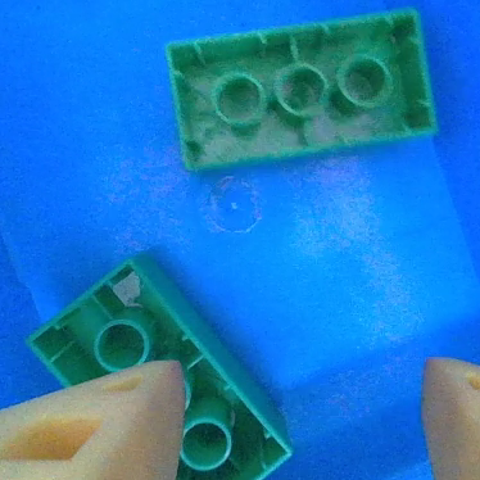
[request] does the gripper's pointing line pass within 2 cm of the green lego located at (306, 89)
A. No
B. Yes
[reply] A.
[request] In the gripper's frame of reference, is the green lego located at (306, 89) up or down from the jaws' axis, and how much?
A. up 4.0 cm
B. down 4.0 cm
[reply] A.
